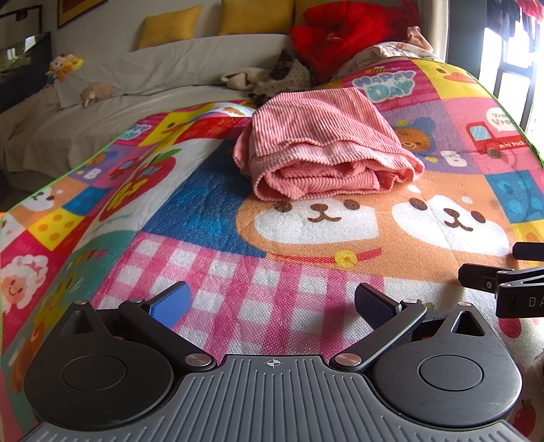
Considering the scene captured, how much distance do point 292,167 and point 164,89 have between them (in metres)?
1.266

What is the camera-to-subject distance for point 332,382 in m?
0.052

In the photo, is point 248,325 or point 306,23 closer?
point 248,325

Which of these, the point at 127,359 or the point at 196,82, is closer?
the point at 127,359

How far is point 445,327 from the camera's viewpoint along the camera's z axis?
0.218ft

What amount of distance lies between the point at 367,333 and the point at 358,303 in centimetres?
2.0

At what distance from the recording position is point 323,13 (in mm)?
792

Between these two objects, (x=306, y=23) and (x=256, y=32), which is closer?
(x=306, y=23)

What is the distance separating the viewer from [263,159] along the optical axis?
0.221m

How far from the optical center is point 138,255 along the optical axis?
0.560 feet

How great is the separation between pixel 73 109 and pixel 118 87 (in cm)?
31.6

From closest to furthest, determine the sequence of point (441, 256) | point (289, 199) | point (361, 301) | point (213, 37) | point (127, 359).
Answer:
1. point (127, 359)
2. point (361, 301)
3. point (441, 256)
4. point (289, 199)
5. point (213, 37)

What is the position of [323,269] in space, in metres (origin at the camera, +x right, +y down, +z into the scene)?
(0.035, 0.031, 0.170)

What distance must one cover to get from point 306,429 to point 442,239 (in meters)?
0.217

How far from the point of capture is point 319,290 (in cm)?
15.7

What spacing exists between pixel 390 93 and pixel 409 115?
0.071 m

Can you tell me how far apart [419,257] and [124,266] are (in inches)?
8.90

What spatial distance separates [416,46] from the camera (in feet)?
2.087

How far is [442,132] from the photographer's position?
346 mm

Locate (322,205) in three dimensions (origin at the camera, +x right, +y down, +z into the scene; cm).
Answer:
(4.5, -1.8, 22.7)

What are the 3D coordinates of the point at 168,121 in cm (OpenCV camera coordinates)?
(-31.8, -31.3, 68.6)

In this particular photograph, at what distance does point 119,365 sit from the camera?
2.03 inches

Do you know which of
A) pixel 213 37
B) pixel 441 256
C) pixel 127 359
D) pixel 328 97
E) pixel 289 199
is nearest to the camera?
pixel 127 359
